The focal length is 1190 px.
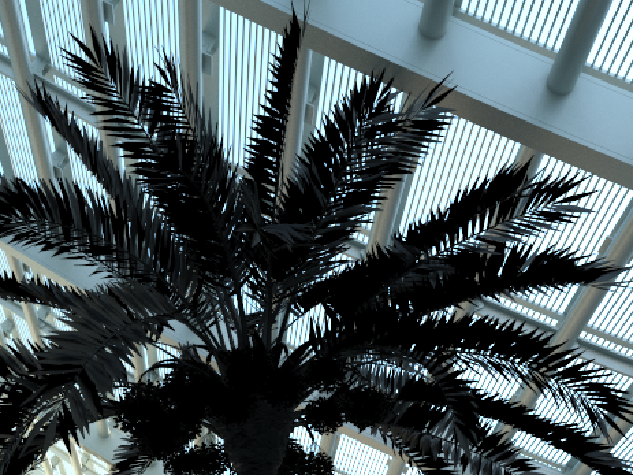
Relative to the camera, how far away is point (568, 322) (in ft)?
35.6

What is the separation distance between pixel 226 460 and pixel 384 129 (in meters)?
2.93

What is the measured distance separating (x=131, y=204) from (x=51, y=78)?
577 cm

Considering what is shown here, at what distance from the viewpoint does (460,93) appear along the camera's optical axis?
8.70 m

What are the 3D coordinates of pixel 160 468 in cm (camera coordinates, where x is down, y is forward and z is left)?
(378, 1975, 262)

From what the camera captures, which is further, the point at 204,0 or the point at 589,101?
the point at 204,0

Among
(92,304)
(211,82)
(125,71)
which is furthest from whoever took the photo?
(211,82)

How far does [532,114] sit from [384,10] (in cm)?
127

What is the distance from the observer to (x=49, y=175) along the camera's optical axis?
13.5 metres

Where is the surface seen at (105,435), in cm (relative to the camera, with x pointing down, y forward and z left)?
(325, 1991, 355)

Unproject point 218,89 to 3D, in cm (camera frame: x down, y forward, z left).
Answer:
(-126, 1126, 88)

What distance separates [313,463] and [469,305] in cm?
336

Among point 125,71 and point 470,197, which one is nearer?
point 470,197

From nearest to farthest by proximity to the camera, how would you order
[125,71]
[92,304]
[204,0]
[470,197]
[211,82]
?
[92,304] < [470,197] < [125,71] < [204,0] < [211,82]

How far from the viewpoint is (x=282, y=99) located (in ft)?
26.3

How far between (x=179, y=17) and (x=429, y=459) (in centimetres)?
397

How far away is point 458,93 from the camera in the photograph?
8.70 meters

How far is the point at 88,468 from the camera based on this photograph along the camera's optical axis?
2291 centimetres

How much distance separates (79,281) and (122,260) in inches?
291

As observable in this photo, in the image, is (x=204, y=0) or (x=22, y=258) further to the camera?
(x=22, y=258)

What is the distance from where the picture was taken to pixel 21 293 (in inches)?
313

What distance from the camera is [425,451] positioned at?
9.09m

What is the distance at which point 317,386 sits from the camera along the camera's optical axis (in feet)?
24.8
